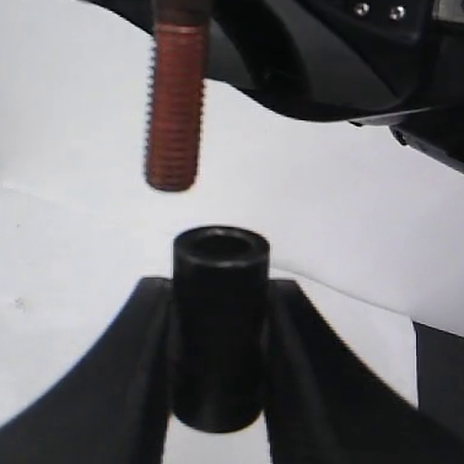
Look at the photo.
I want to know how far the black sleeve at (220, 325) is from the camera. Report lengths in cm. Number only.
10.0
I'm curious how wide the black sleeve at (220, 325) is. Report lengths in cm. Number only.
1.4
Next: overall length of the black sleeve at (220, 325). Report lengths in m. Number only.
0.035
